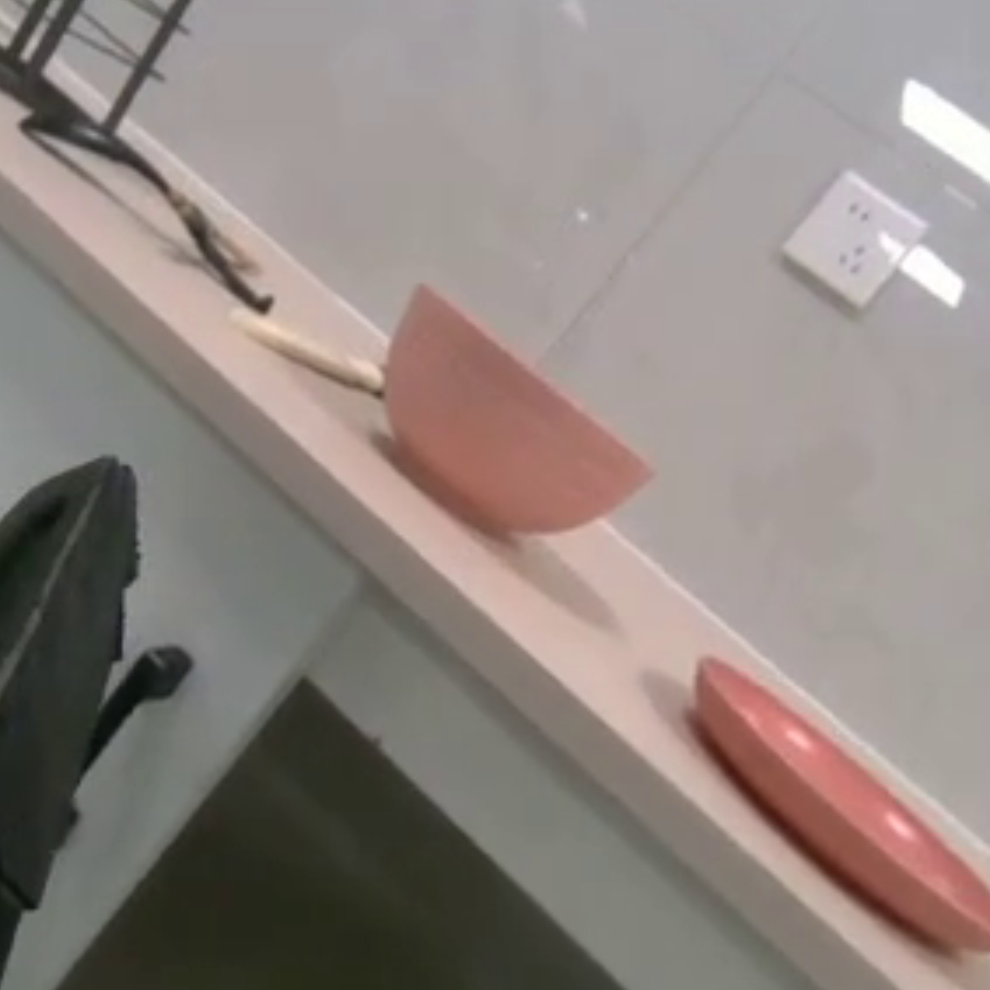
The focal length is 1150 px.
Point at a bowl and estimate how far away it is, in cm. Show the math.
Location: (508, 449)
Edge pixels: (388, 357), (591, 519)
Size in pixels = √((591 - 388)² + (519 - 357)²) = 260 px
Physical size ≈ 11.9 cm
Depth = focal length · physical size / size in pixels = 1150 · 11.9 / 260 = 52.6 cm
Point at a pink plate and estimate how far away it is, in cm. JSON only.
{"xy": [795, 771], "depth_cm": 42.1}
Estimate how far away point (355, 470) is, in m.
0.462
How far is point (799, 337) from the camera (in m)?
0.943
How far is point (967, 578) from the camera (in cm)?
89.8
